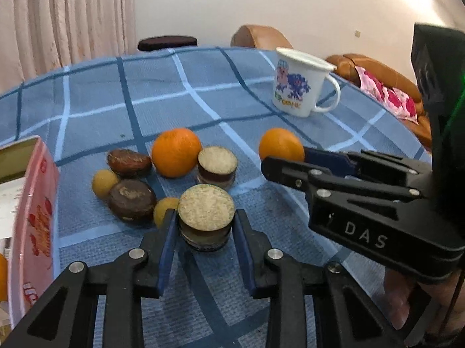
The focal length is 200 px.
What is the direct line distance between the mug seen at x=301, y=74 and the small orange fruit seen at x=176, y=148 in centimetres?
approx 21.6 cm
To grasp the small orange fruit seen at x=176, y=148, what opening width is needed in centimetres?
Probably around 4.5 cm.
Which is the more distant of the small orange fruit seen at x=176, y=148 and the mug seen at x=301, y=74?
The farther one is the mug.
